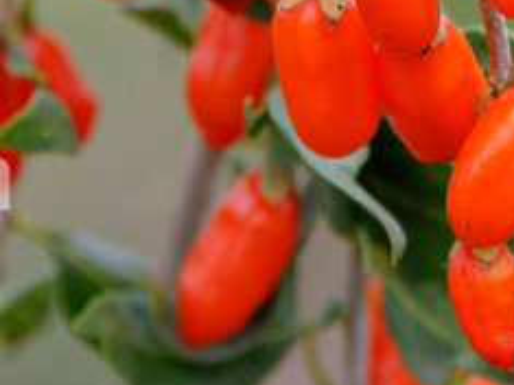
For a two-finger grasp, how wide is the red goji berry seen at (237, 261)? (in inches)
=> 0.4
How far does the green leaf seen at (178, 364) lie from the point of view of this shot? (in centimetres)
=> 25.9
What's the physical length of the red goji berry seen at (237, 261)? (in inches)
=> 0.8
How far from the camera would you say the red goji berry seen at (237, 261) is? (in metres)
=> 0.250
